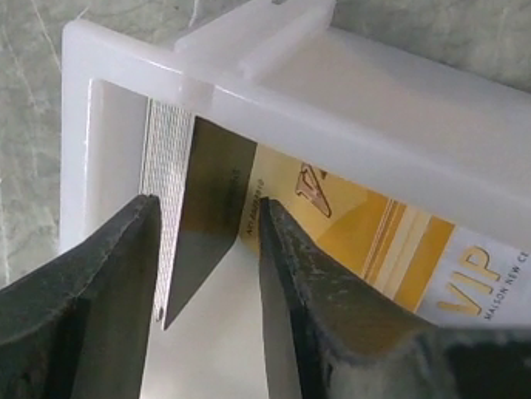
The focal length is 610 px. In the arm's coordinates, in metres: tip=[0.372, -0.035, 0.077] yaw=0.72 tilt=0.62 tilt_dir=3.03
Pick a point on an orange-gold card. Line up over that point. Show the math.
Orange-gold card: pixel (405, 240)
Going straight down, the gripper lands at: (324, 118)
Gap right in the picture ≈ 0.035 m
Gap up in the picture ≈ -0.024 m
Picture right, in the arm's axes = (cos(yaw), sin(yaw)) = (cos(0.72), sin(0.72)) = (0.752, 0.659)
Picture up, in the arm's axes = (-sin(yaw), cos(yaw)) = (-0.659, 0.752)
Move = gap right · picture right + gap up · picture up = 0.035 · (0.752, 0.659) + (-0.024) · (-0.659, 0.752) = (0.042, 0.005) m
New position = tip + move = (0.372, -0.035) + (0.042, 0.005) = (0.414, -0.030) m
Distance to move = √(0.042² + 0.005²) = 0.042 m
Lined up to begin with (within 0.02 m)? 0.042 ≥ 0.02, so no
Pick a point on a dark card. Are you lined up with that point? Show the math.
Dark card: pixel (201, 209)
Going straight down, the gripper lands at: (324, 118)
Gap right in the picture ≈ -0.022 m
Gap up in the picture ≈ -0.016 m
Picture right, in the arm's axes = (cos(yaw), sin(yaw)) = (cos(0.72), sin(0.72)) = (0.752, 0.659)
Picture up, in the arm's axes = (-sin(yaw), cos(yaw)) = (-0.659, 0.752)
Move = gap right · picture right + gap up · picture up = -0.022 · (0.752, 0.659) + (-0.016) · (-0.659, 0.752) = (-0.006, -0.027) m
New position = tip + move = (0.372, -0.035) + (-0.006, -0.027) = (0.366, -0.062) m
Distance to move = √((-0.006)² + (-0.027)²) = 0.028 m
Lined up (within 0.02 m)? 0.028 ≥ 0.02, so no
